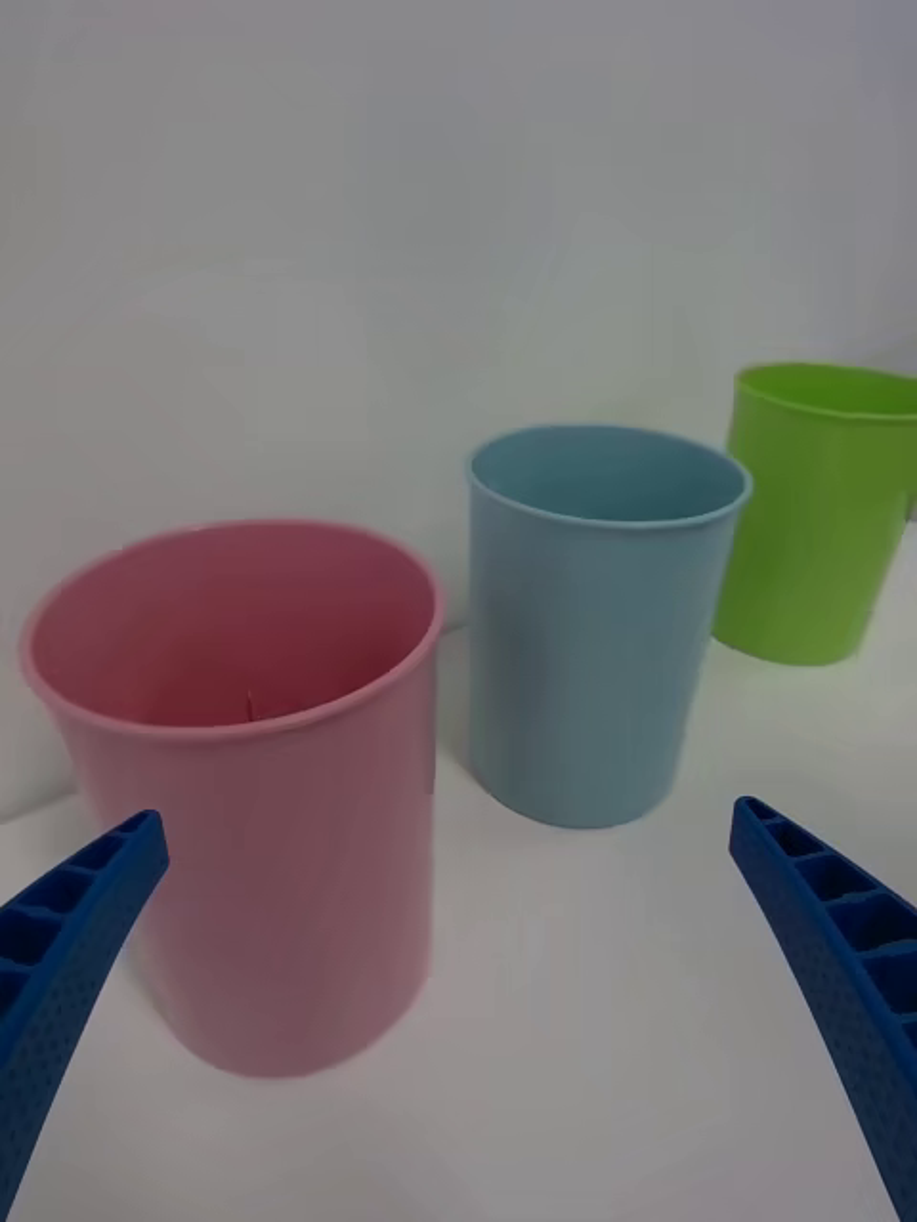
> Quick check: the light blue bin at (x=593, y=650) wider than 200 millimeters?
No.
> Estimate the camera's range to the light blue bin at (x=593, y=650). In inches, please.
It's 16.5 inches away.
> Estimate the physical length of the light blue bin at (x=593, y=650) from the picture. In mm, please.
It's about 269 millimeters long.
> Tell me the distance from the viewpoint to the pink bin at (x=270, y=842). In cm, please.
27.4 centimeters, roughly.
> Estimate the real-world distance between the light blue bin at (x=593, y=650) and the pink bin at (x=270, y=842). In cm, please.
My estimate is 21.6 centimeters.
